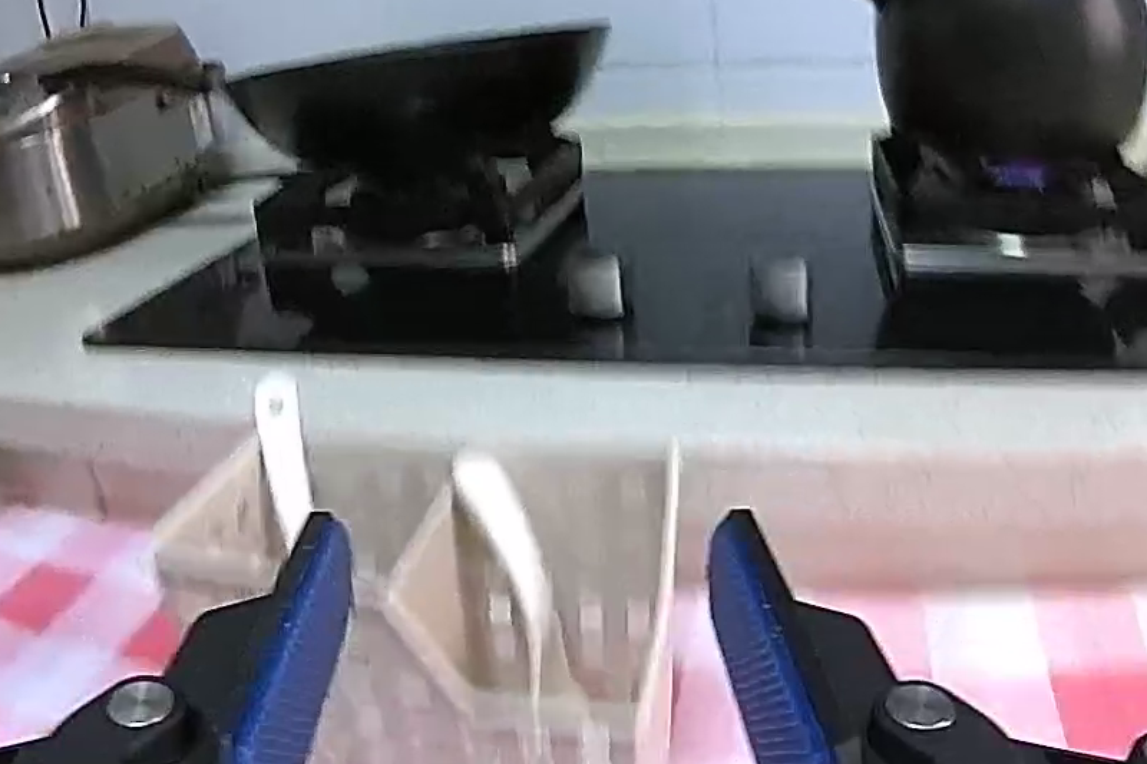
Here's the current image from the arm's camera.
quick check: the black wok @ [420, 106] or the black pot @ [1010, 3] closer to cam?
Answer:
black pot
Can u tell how long the black wok @ [420, 106] is
I need it in mm. Number only.
Answer:
243
In the actual world, the black wok @ [420, 106] is how far from the black pot @ [1010, 3] in mm? Number only.
Answer:
390
